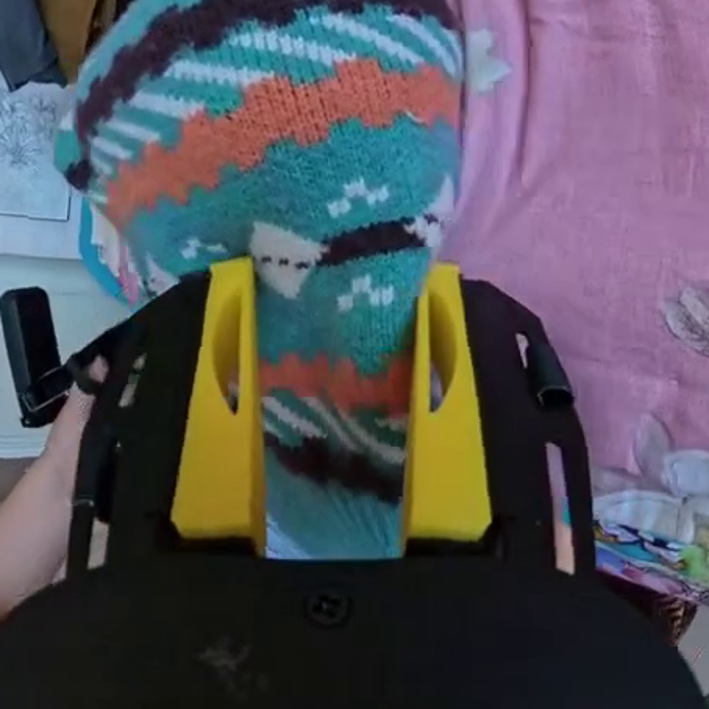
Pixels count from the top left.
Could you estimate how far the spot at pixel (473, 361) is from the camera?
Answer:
approx. 8.8 cm
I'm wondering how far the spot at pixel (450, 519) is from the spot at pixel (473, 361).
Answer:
approx. 3.3 cm
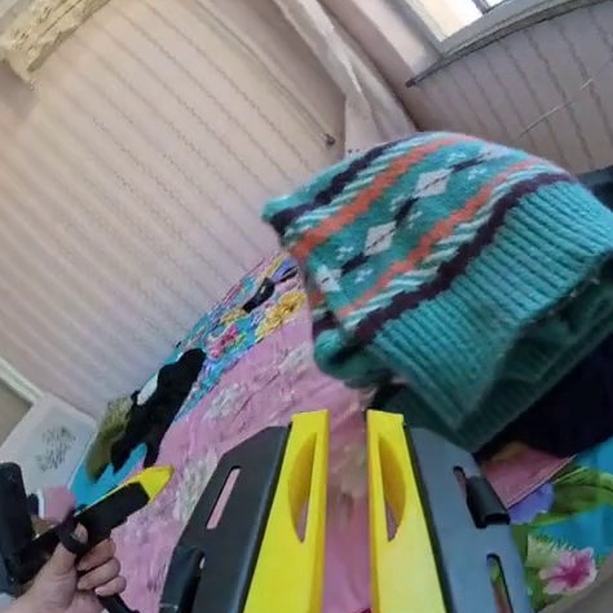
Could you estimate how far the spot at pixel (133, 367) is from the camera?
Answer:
approx. 217.5 cm
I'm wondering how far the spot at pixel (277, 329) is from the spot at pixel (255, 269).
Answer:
approx. 106.4 cm
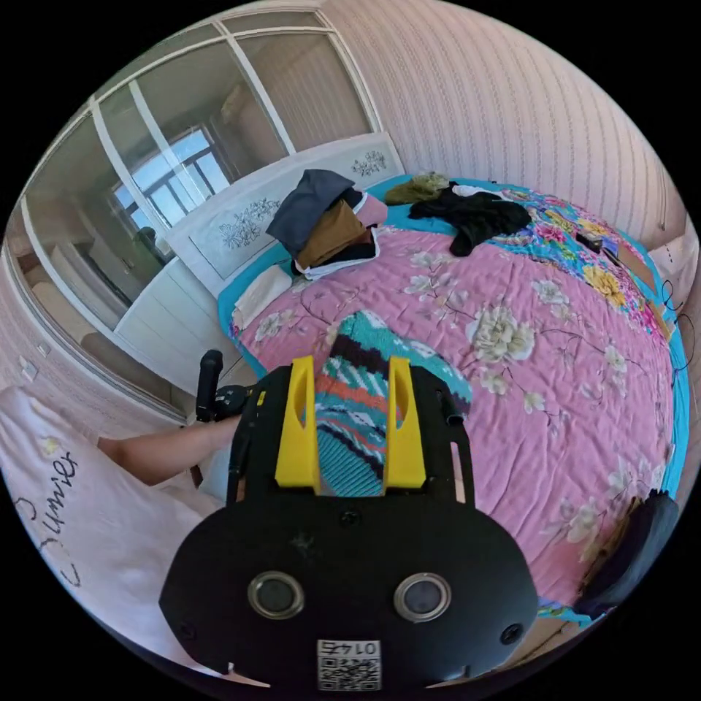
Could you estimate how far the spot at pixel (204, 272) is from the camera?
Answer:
approx. 93.9 cm
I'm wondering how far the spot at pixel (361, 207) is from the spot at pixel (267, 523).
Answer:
approx. 76.6 cm
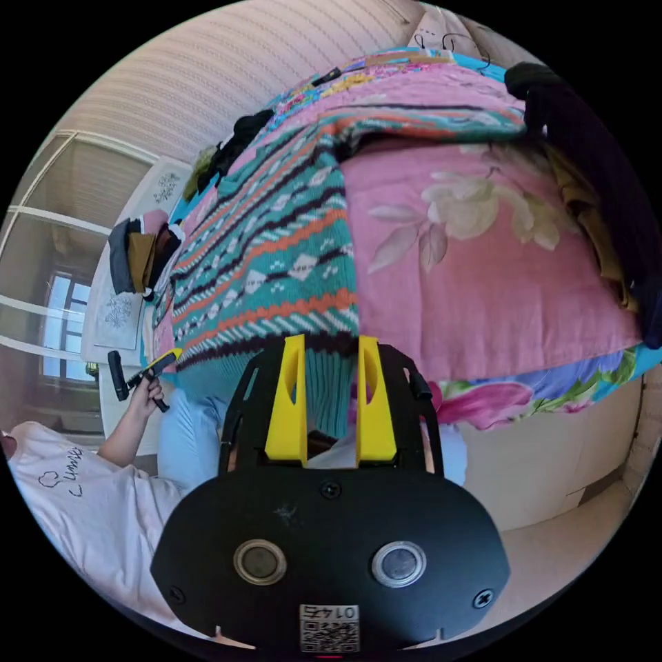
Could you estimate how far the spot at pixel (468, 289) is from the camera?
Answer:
approx. 13.5 cm
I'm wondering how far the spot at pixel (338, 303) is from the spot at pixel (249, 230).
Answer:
approx. 23.2 cm
